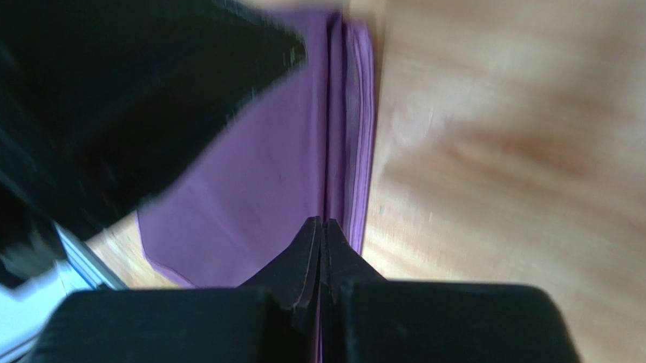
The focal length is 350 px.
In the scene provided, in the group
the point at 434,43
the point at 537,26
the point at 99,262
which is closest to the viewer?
the point at 537,26

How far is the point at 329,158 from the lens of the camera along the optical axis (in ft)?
0.589

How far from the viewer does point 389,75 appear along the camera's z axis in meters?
0.148

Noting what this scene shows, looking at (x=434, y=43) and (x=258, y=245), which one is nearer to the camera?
(x=434, y=43)

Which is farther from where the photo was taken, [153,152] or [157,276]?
[157,276]

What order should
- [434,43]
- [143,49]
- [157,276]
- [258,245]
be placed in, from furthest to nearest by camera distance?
[157,276] → [258,245] → [434,43] → [143,49]

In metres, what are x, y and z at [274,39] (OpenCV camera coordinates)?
(-0.015, -0.045, 0.109)

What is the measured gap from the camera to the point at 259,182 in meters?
0.223

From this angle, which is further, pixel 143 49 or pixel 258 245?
pixel 258 245

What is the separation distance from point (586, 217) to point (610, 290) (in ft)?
0.100

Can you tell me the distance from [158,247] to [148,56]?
30.5 centimetres

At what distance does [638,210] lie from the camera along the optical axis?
11.5cm

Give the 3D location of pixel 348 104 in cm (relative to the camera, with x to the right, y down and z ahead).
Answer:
(1.2, -3.6, 16.4)

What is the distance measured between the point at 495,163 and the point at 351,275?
0.085 meters

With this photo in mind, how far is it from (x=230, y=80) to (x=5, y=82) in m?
0.051

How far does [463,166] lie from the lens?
14.4cm

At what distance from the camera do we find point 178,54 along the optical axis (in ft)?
0.293

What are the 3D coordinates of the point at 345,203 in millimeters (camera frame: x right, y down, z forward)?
(12, 12, 187)

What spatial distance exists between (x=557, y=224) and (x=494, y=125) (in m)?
0.044

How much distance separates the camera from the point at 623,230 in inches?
4.69

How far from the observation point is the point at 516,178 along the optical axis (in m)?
0.133

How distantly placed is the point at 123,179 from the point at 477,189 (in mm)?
128

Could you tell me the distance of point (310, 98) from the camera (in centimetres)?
17.3
